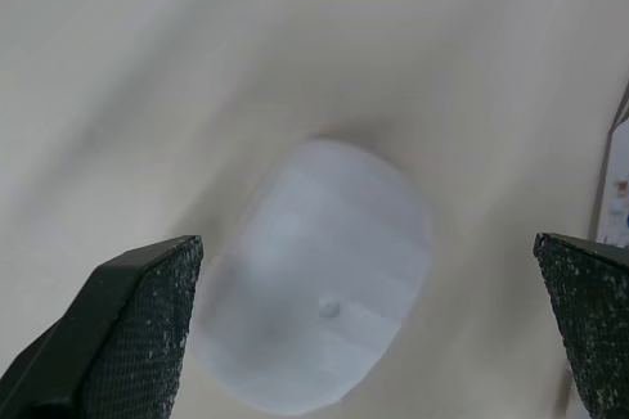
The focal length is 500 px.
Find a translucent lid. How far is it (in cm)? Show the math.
Location: (313, 291)
Edge pixels: (248, 404), (383, 159)
Span in pixels = √((383 - 248)² + (404 - 159)²) = 280 px
Real span ≈ 5.8 cm
Distance = focal length · real span / span in pixels = 500 · 5.8 / 280 = 10.4 cm
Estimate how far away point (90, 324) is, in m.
0.06
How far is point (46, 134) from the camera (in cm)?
10.0
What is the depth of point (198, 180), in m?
0.11
